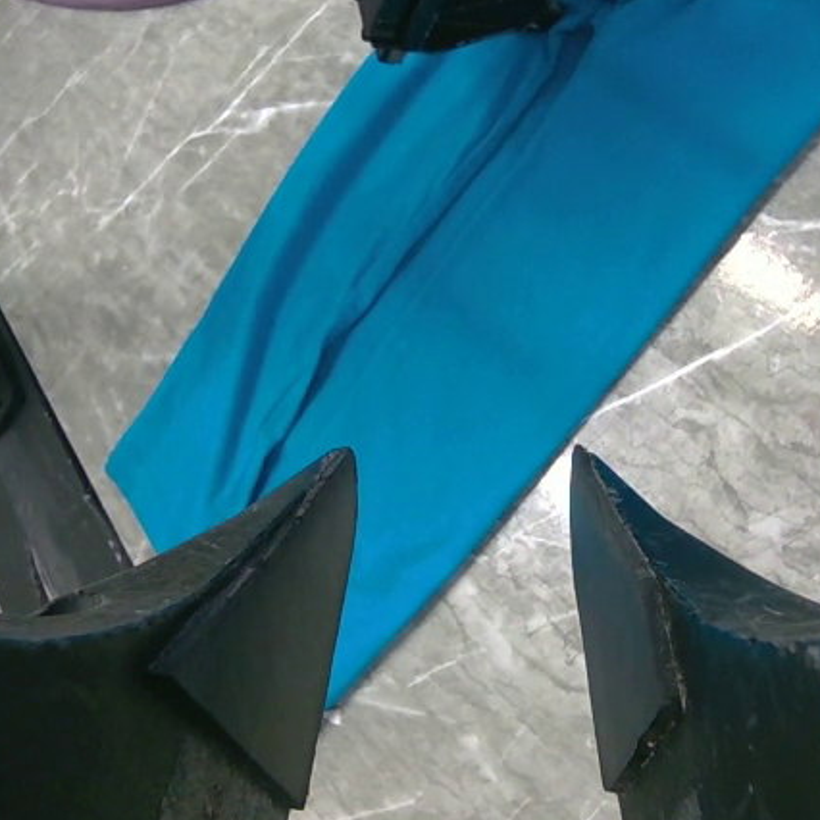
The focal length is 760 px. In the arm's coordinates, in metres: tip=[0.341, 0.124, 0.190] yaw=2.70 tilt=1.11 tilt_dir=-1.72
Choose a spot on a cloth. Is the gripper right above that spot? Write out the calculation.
Cloth: at (503, 206)
Where the gripper would land: (700, 483)
Offset right in the picture ≈ -0.085 m
Offset up in the picture ≈ 0.129 m
Picture right, in the arm's axes = (cos(yaw), sin(yaw)) = (cos(2.70), sin(2.70)) = (-0.904, 0.427)
Picture up, in the arm's axes = (-sin(yaw), cos(yaw)) = (-0.427, -0.904)
Move = offset right × picture right + offset up × picture up = -0.085 × (-0.904, 0.427) + 0.129 × (-0.427, -0.904) = (0.022, -0.153) m
Target = tip + move = (0.341, 0.124) + (0.022, -0.153) = (0.363, -0.029) m
Length of the move = √(0.022² + (-0.153)²) = 0.155 m
Lined up (within 0.02 m)? 0.155 ≥ 0.02, so no
